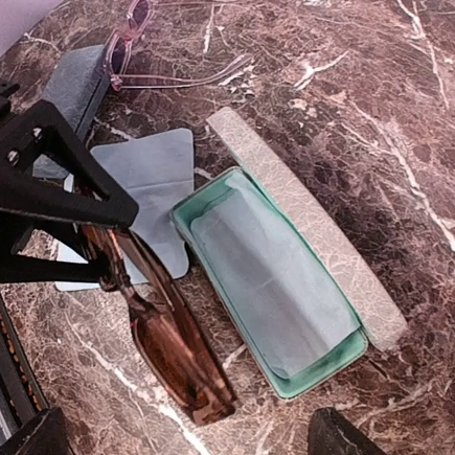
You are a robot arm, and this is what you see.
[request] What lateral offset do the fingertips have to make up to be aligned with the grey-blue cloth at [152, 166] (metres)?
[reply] Left by 0.031 m
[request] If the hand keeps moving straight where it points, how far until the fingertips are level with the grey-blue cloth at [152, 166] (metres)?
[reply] 0.248 m
